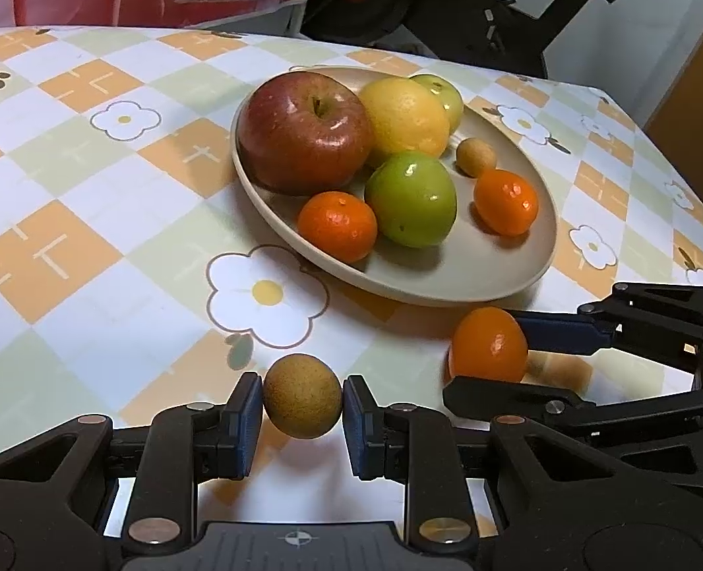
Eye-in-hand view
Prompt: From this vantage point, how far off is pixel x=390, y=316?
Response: 0.235 m

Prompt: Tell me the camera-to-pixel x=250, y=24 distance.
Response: 1.072 m

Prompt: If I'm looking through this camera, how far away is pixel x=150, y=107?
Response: 0.280 m

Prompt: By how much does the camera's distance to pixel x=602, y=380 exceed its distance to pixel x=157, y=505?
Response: 0.184 m

